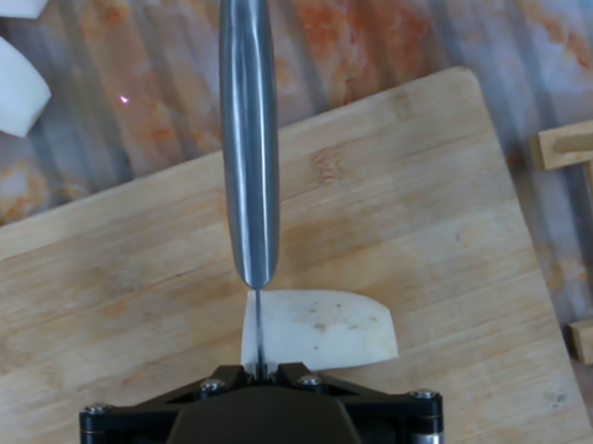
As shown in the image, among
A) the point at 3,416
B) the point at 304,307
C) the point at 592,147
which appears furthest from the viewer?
the point at 3,416

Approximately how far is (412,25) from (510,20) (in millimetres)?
57

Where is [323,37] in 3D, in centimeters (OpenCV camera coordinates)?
(1.5, -10.7, 32.6)

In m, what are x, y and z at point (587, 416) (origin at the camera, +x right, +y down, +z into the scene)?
(0.165, 0.110, 0.325)

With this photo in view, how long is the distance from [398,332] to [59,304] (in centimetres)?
19.2

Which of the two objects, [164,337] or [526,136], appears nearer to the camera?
[164,337]

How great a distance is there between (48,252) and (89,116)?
8.2 centimetres

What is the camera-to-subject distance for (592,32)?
0.332m

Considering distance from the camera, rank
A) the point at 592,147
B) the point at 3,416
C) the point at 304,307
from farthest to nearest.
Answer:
the point at 3,416
the point at 592,147
the point at 304,307

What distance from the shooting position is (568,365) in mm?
323

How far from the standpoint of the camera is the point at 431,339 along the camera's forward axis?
1.045 feet

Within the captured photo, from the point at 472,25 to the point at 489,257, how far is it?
0.133 meters

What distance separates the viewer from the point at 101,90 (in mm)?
321

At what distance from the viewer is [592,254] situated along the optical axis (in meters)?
0.338

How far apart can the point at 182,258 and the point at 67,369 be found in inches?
3.59

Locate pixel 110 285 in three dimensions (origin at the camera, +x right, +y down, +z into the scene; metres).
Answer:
(-0.105, 0.036, 0.309)

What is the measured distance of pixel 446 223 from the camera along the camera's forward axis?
316 mm

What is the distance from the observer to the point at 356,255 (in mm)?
315

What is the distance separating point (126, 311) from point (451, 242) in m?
0.186

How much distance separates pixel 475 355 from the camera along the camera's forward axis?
0.320m

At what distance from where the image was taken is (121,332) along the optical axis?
31.1 centimetres

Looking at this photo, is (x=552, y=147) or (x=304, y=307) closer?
(x=304, y=307)

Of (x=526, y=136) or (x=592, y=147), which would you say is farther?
(x=526, y=136)
